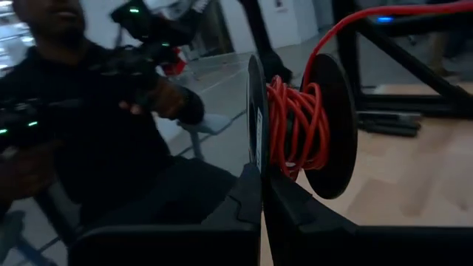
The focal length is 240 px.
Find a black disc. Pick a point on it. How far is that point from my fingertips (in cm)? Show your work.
Where the fingertips would meet: pixel (261, 174), depth: about 10.9 cm
Black disc: pixel (329, 179), depth: about 12.3 cm
Ahead = object depth - fingertip depth = 12.3 - 10.9 = 1.4 cm
Right of the fingertips: about 3.6 cm
Down from the fingertips: about 0.5 cm
Total distance = sqrt(ahead^2 + right^2 + down^2) = sqrt(1.4^2 + 3.6^2 + 0.5^2) = 3.9 cm
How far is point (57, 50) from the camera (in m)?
0.58
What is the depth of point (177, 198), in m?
0.67
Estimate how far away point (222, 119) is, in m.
0.83
